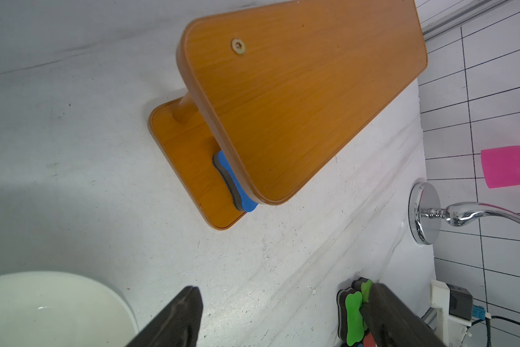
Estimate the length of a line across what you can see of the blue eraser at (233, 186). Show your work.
Real span ≈ 6.8 cm
Edges: (213, 156), (250, 211)
Apparent span = √((250 − 213)² + (211 − 156)²) = 66 px
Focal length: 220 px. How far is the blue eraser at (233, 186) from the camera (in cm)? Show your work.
Depth = focal length × real span ÷ apparent span = 220 × 6.8 ÷ 66 = 22.7 cm
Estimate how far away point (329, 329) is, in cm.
34.2
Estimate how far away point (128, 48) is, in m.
0.205
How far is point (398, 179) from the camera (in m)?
0.512
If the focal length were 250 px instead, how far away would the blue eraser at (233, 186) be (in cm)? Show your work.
Depth = focal length × real span ÷ apparent span = 250 × 6.8 ÷ 66 = 25.8 cm
